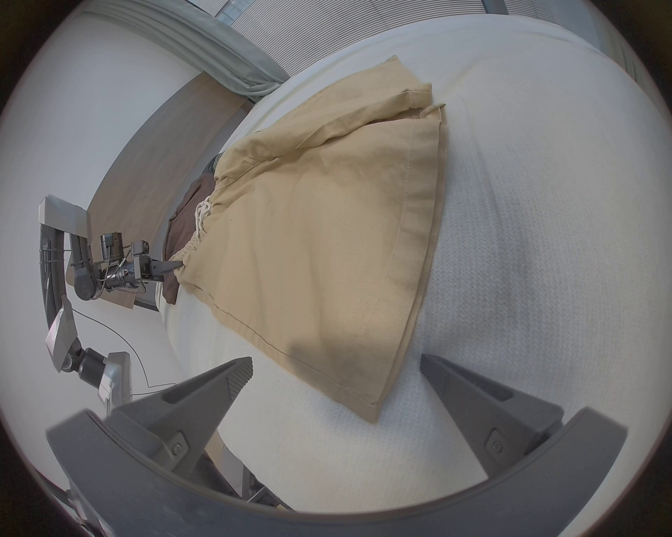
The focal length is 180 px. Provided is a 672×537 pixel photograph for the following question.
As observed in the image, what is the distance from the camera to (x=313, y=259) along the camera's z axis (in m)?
0.136

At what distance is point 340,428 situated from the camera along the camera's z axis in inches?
3.22

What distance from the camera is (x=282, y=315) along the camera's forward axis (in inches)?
5.29

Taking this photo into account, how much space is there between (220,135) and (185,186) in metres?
0.394

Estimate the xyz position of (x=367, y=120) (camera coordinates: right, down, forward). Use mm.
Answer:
(30, -136, 135)

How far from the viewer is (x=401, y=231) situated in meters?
0.103

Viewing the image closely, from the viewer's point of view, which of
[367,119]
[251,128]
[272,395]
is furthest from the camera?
[251,128]

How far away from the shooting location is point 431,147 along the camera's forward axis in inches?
4.20

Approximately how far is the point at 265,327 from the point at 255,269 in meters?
0.064

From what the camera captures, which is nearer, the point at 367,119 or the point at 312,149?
the point at 367,119

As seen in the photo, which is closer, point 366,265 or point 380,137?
point 366,265

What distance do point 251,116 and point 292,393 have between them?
115.9cm

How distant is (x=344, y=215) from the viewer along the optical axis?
0.133 m

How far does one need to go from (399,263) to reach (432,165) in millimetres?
74

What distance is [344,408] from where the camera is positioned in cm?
8.5

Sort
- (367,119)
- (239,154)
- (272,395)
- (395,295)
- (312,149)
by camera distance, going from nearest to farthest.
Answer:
(395,295)
(272,395)
(367,119)
(312,149)
(239,154)

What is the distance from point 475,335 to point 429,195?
0.082 meters

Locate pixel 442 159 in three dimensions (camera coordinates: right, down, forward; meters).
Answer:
(0.073, -0.074, 0.100)

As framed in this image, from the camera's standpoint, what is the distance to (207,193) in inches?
15.82

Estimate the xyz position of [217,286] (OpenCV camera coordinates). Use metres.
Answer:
(-0.146, 0.021, 0.204)

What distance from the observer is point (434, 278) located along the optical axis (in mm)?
84

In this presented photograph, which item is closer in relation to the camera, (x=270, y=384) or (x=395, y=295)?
(x=395, y=295)

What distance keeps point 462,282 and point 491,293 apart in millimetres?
15
